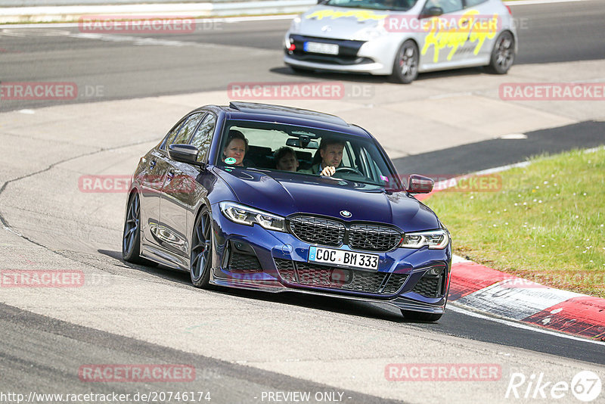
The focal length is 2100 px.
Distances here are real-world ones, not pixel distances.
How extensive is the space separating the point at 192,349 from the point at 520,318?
7.21m

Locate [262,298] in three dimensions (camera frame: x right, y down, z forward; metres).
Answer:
(-0.31, 0.75, 16.36)

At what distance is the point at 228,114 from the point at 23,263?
311 centimetres

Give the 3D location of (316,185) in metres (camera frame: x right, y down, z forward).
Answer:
(0.11, -0.13, 16.83)

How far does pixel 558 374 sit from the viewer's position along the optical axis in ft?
41.0

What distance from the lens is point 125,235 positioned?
2044 cm

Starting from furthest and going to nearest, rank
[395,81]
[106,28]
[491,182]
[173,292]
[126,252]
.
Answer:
[106,28] > [395,81] > [491,182] > [126,252] > [173,292]

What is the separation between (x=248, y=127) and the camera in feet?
59.2

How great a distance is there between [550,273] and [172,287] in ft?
22.0

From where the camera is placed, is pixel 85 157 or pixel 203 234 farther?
pixel 85 157

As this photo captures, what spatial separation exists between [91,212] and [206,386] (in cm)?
1472

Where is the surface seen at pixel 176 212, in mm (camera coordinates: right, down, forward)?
(-1067, 86, 17750)

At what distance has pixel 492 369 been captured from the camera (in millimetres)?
12383

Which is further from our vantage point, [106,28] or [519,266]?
[106,28]

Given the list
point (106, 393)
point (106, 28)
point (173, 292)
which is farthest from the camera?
point (106, 28)

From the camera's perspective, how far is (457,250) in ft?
76.3

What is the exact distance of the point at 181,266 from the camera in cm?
1748

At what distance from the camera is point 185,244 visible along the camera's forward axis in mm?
17266

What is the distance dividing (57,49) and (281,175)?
29764 mm

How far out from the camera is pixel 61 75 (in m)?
40.6

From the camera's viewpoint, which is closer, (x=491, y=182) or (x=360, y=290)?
(x=360, y=290)

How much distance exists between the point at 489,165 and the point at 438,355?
20.8m

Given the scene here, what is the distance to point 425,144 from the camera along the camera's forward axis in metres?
35.6
